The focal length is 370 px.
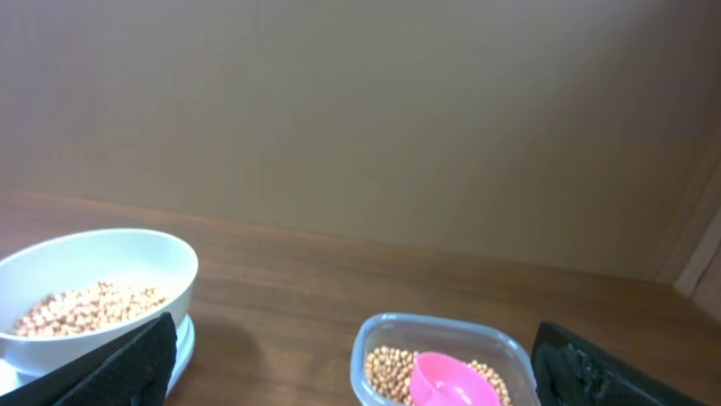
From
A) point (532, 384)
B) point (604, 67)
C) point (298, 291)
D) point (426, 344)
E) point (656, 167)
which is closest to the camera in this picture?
point (532, 384)

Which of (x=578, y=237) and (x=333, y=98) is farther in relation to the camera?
(x=578, y=237)

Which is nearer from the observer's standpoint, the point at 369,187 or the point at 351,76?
the point at 351,76

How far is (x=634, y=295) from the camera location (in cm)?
61.7

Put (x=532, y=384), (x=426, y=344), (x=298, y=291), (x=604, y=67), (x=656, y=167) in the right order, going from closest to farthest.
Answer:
(x=532, y=384), (x=426, y=344), (x=298, y=291), (x=604, y=67), (x=656, y=167)

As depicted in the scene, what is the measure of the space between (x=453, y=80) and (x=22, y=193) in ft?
2.606

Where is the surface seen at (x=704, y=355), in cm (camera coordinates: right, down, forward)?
(45.8, 20.3, 49.6)

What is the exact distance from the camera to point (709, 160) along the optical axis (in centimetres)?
58.2

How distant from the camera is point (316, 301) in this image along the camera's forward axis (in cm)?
49.4

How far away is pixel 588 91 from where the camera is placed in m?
0.554

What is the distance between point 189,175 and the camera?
64.9 cm

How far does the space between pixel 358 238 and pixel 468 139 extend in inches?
10.07

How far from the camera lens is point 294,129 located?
0.604 m

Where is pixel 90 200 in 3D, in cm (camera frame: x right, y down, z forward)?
(-50.3, -0.5, 67.7)

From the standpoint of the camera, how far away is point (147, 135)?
62.4 centimetres

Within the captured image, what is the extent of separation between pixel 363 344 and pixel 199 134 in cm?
46.6

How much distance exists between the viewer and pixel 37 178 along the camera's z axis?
26.39 inches

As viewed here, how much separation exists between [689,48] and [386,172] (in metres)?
0.464

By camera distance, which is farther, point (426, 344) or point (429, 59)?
point (429, 59)

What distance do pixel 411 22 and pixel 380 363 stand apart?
0.454 metres

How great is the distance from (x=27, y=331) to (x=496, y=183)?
61.4 cm

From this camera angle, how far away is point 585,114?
22.35 inches

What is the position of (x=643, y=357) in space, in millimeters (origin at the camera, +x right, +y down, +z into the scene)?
(364, 199, 476)
